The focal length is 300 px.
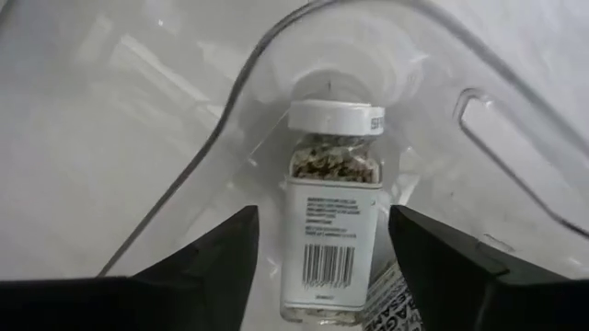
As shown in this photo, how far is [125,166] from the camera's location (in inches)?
7.34

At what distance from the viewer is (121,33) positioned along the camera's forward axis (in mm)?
169

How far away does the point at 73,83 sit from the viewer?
175 millimetres

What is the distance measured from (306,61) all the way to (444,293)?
0.477 feet

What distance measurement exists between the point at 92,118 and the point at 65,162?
3.5 centimetres

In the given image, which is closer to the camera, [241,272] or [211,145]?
[241,272]

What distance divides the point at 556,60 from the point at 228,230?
8.48 inches

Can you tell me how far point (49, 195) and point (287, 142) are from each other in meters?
0.158

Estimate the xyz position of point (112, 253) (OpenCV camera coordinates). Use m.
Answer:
(-0.126, 0.059, 0.201)

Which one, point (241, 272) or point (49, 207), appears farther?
point (49, 207)

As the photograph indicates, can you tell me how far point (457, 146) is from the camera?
0.189m

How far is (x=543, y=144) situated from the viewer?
0.189 m

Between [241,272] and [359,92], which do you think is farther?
[359,92]

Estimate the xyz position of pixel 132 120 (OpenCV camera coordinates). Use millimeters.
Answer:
(-101, -28, 180)

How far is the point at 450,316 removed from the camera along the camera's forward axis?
71mm

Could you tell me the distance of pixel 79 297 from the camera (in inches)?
1.38

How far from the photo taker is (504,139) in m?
0.188
